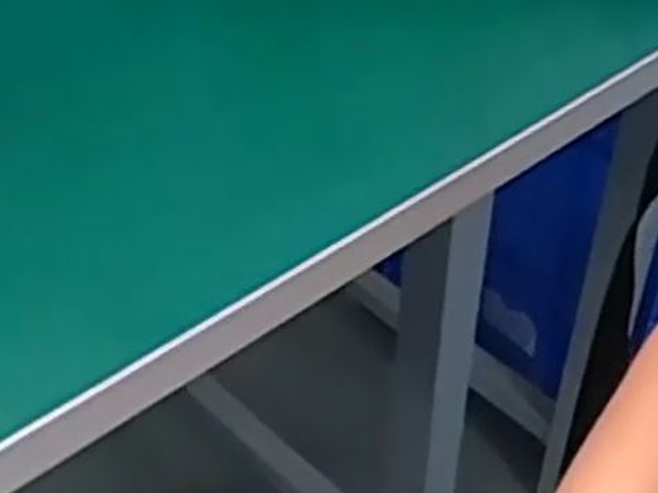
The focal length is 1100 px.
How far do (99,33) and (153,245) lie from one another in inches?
6.96

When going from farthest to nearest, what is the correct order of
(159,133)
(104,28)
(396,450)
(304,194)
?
(396,450), (304,194), (159,133), (104,28)

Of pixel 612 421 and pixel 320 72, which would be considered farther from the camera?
pixel 320 72

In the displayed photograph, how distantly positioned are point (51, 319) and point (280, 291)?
447 mm

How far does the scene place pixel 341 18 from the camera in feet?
2.035

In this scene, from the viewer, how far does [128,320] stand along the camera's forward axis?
799mm

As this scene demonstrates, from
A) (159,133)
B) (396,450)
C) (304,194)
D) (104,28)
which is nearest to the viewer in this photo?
(104,28)

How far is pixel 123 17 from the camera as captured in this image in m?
0.604

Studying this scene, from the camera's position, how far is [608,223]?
897 mm

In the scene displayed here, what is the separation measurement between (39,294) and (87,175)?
98 mm

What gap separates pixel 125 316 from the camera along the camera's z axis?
794 mm

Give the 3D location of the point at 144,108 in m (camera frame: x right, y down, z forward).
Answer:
(-0.108, -0.082, 0.671)

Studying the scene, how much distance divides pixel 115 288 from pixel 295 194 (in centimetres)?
13.9

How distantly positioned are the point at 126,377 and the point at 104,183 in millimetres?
405

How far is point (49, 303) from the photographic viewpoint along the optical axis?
2.526ft

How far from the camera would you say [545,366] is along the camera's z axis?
1.197 meters

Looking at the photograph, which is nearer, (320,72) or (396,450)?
(320,72)

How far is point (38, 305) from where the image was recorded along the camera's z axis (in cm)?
76.9

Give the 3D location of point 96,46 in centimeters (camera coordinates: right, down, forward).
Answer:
(-12.7, -11.1, 62.9)

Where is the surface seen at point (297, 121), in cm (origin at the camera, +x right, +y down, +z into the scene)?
(-1.9, -7.9, 69.7)

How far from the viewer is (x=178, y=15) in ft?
1.958

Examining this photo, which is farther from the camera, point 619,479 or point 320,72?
point 320,72
